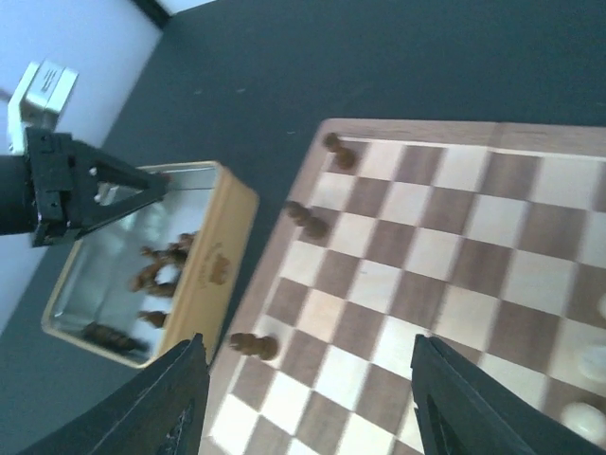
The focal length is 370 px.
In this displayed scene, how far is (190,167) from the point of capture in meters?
0.353

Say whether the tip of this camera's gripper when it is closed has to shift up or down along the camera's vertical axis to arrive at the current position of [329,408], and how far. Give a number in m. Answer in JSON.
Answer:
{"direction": "down", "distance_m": 0.077}

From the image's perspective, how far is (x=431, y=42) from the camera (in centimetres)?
33.4

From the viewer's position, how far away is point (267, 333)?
0.888 ft

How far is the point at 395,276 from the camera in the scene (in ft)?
0.784

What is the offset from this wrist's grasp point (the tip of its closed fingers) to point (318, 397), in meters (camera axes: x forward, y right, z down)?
(0.137, 0.009, 0.073)

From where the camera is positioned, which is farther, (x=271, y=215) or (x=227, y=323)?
(x=271, y=215)

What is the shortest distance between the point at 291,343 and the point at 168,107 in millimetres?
415

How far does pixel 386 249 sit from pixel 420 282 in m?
0.033

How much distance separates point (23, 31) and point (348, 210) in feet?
1.980

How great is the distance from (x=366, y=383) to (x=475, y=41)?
28.7 cm

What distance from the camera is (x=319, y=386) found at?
0.772 ft

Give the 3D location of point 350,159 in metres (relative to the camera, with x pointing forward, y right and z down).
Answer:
(0.288, 0.040, -0.053)

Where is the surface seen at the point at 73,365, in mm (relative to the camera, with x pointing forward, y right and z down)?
(408, -251, 152)

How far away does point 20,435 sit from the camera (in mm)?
405

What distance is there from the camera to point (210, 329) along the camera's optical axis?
315 mm

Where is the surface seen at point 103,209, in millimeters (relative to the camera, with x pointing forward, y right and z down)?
(272, -145, -14)

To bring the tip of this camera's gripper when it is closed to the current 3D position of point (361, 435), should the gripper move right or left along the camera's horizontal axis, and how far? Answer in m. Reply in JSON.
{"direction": "right", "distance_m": 0.033}

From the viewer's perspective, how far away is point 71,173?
0.257m

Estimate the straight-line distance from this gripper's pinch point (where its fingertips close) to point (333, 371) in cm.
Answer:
15.2

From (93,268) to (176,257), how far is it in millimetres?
117

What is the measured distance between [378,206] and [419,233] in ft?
0.125

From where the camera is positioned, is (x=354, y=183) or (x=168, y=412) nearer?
(x=168, y=412)

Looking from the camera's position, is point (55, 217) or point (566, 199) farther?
point (55, 217)

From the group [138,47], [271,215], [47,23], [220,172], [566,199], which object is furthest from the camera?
[138,47]

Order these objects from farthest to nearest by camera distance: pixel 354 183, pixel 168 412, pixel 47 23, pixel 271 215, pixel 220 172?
1. pixel 47 23
2. pixel 271 215
3. pixel 220 172
4. pixel 354 183
5. pixel 168 412

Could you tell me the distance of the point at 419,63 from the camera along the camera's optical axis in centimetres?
33.1
